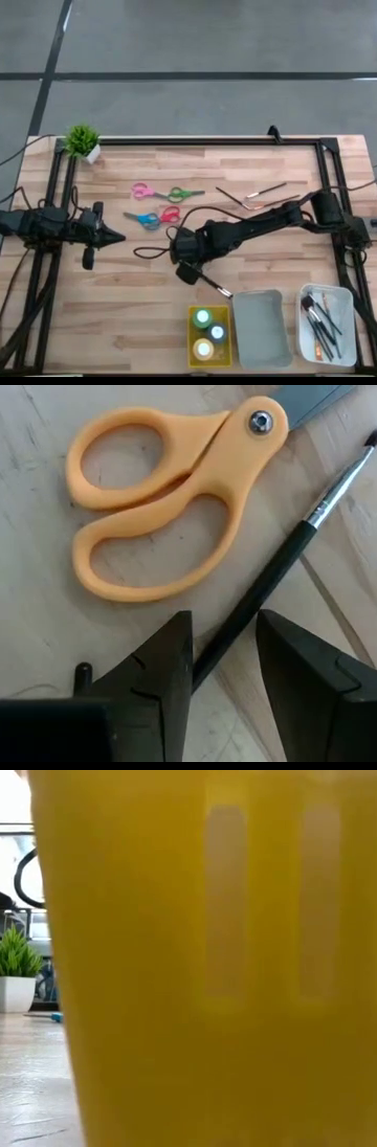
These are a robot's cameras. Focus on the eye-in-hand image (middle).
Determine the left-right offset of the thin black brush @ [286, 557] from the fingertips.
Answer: About 16 mm to the right.
